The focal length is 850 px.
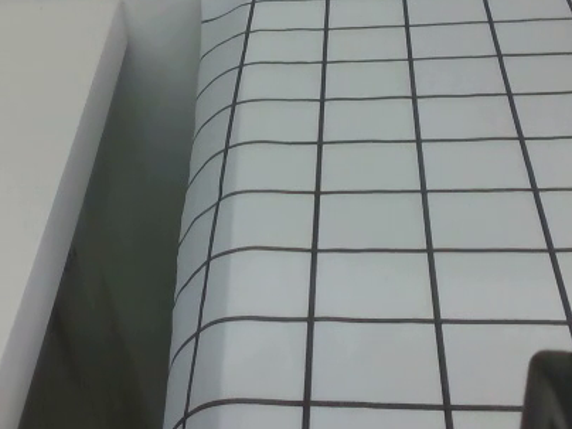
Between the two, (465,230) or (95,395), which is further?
(95,395)

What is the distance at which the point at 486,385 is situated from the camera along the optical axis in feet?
1.017

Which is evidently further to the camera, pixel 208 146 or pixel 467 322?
pixel 208 146

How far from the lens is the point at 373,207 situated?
1.276 feet

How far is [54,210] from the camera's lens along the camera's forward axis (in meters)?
0.418

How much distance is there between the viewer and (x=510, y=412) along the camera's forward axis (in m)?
0.301

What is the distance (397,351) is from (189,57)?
1.166 feet

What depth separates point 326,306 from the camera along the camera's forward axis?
13.54 inches

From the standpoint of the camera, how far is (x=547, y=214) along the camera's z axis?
1.239 ft

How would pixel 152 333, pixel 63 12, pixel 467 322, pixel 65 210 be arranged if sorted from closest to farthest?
1. pixel 467 322
2. pixel 65 210
3. pixel 63 12
4. pixel 152 333

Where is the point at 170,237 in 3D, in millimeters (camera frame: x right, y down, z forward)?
(-99, 19, 726)

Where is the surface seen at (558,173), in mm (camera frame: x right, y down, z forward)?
(125, -19, 399)

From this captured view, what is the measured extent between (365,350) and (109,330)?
0.507m

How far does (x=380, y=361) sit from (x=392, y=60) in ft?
0.730

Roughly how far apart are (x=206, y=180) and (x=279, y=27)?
0.478ft

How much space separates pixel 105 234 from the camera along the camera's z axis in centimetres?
72.2

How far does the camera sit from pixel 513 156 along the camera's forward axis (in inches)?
16.20

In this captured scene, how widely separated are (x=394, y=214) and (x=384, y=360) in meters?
0.084

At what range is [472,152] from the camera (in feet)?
1.367

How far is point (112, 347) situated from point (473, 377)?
1.787 feet

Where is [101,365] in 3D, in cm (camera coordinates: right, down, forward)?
(-17.6, 14.4, 81.1)

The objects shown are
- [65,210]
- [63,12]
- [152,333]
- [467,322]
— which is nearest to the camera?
[467,322]
